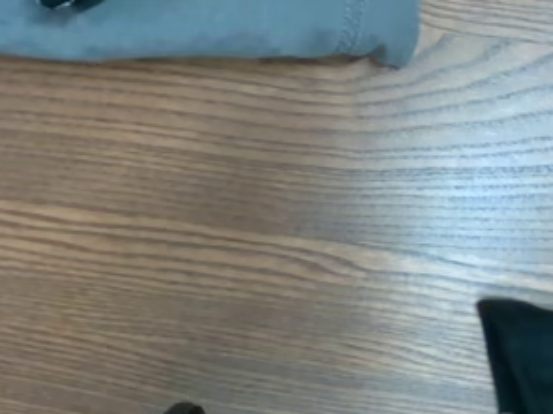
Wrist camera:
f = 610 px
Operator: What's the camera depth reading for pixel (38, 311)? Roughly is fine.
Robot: 360 mm
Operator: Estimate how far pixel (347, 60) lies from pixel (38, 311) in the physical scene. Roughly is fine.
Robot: 223 mm
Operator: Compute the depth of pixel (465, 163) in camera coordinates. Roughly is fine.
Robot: 325 mm
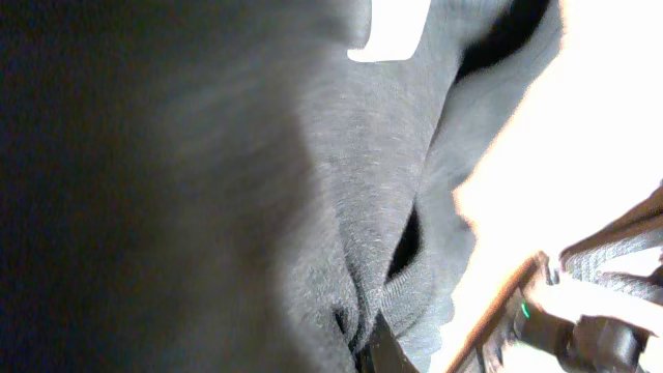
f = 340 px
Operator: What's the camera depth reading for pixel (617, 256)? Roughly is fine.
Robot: 165 mm
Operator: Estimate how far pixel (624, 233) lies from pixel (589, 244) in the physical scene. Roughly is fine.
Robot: 15 mm
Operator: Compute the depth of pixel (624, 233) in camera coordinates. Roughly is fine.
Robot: 163 mm
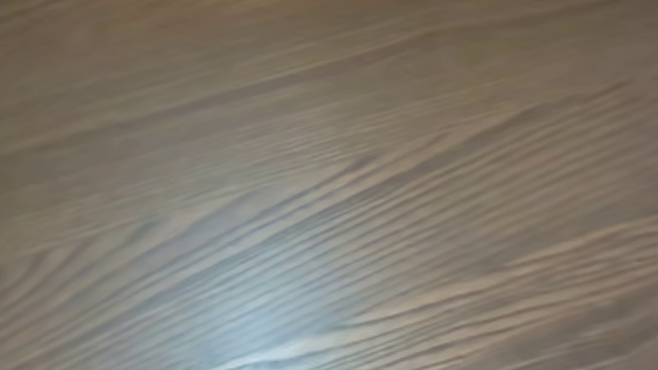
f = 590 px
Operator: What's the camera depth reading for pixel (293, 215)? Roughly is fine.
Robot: 460 mm
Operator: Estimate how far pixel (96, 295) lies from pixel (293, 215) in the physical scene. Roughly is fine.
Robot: 160 mm
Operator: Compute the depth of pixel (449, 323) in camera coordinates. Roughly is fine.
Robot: 450 mm
